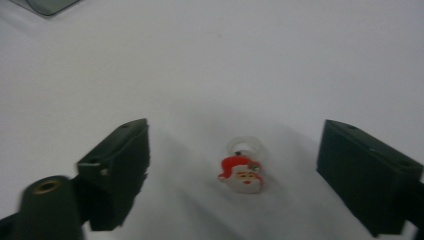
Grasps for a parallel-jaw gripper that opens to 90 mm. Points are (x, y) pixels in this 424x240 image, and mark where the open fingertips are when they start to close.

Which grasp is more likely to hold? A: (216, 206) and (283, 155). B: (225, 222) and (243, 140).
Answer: B

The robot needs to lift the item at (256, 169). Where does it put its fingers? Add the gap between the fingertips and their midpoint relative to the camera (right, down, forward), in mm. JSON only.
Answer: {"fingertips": [[234, 208], [245, 151]], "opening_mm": 33, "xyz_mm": [16, 32, 118]}

